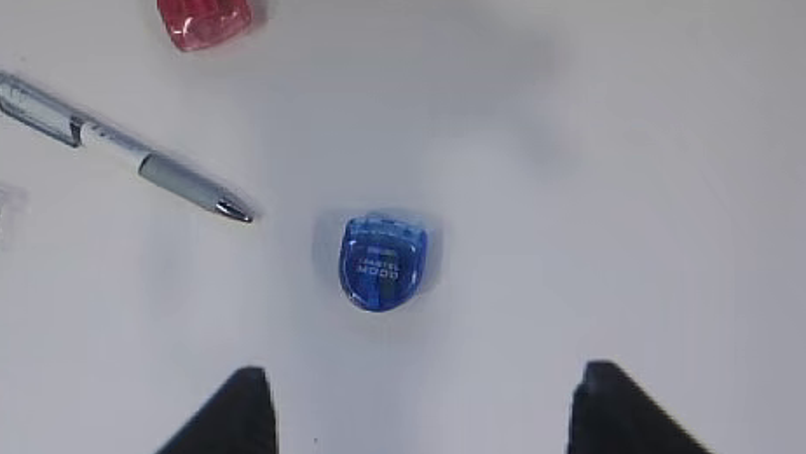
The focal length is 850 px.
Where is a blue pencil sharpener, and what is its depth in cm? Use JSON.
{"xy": [377, 261], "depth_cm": 37.1}
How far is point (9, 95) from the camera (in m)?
0.40
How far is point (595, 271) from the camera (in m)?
0.38
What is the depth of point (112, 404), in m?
0.40
